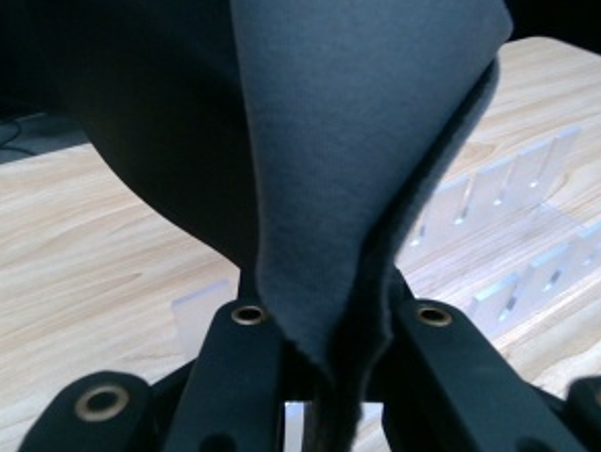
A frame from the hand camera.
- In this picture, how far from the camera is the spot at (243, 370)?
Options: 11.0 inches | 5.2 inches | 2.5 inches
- 2.5 inches
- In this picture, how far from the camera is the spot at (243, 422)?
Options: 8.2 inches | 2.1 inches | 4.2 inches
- 2.1 inches
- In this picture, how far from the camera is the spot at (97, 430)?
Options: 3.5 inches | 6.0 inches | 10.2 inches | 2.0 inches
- 2.0 inches
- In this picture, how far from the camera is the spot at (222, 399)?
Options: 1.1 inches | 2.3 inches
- 2.3 inches
